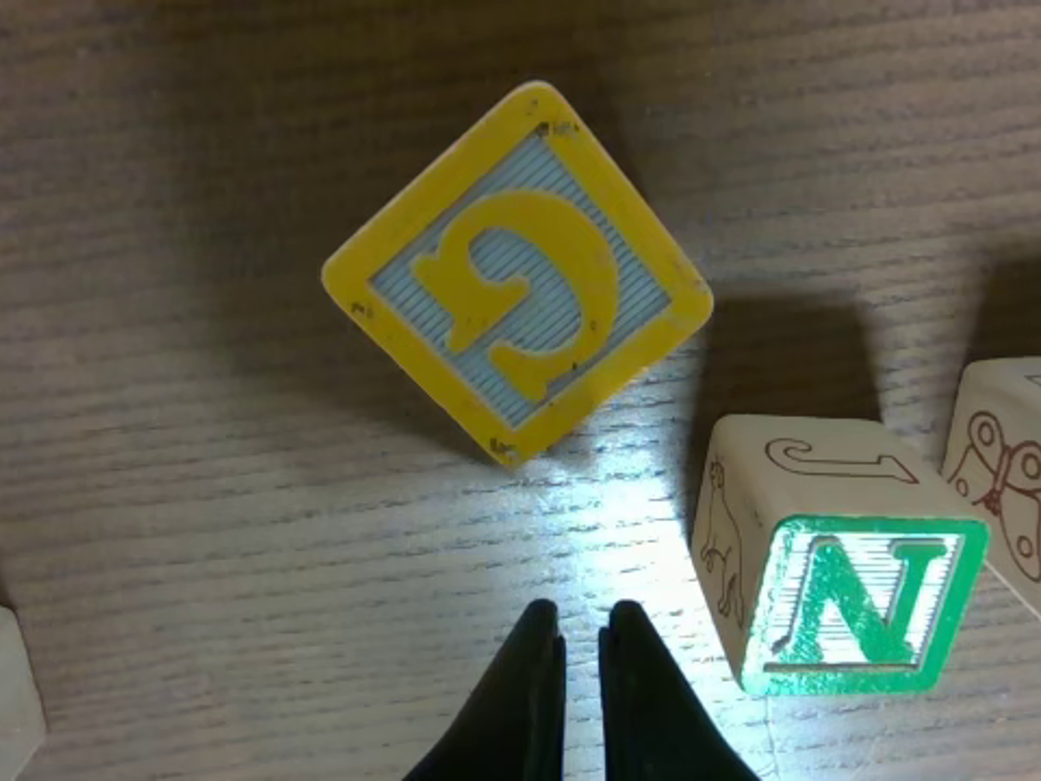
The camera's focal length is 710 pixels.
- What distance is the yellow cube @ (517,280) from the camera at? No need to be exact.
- 7 centimetres.
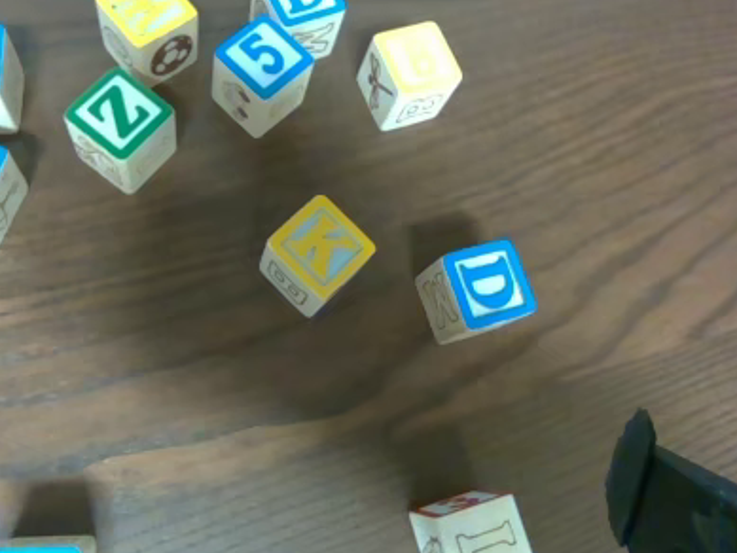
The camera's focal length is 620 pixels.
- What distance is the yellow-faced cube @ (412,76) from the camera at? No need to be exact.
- 25 centimetres.
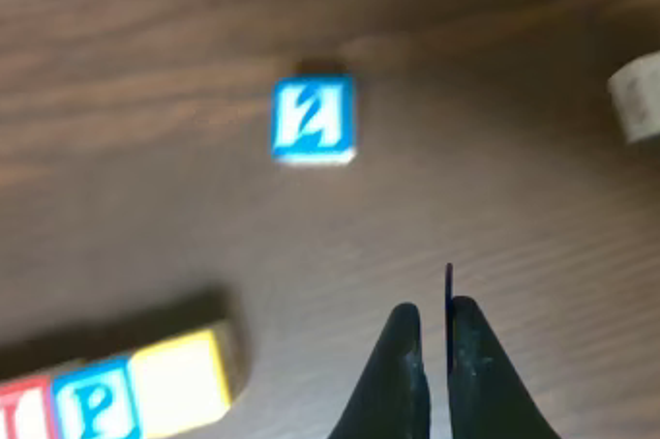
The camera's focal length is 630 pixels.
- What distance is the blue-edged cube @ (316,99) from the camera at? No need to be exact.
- 24 centimetres.
